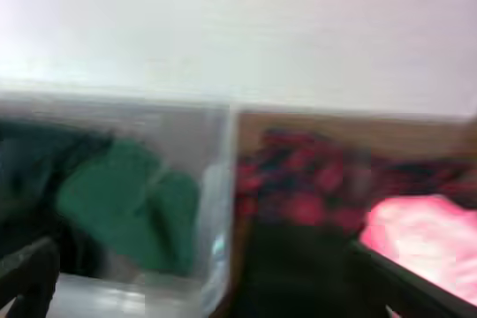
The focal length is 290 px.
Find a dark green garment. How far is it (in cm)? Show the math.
Location: (127, 199)
Opposite edges: (112, 249), (165, 168)
Apparent size = sqrt((165 - 112)^2 + (249 - 168)^2) = 97 px
Physical size ≈ 10.8 cm
Depth = focal length * physical size / apparent size = 290 * 10.8 / 97 = 32.3 cm
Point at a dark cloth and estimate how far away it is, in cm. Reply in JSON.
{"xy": [5, 159], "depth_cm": 33.7}
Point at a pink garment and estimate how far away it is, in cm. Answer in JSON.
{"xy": [426, 233], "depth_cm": 33.0}
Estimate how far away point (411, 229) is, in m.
0.332
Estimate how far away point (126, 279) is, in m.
0.312
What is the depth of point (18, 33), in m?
0.574
